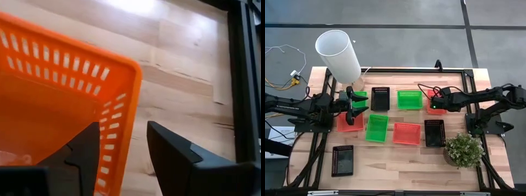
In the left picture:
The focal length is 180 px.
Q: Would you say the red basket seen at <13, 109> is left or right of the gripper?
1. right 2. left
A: 2
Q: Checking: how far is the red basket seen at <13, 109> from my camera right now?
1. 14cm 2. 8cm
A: 1
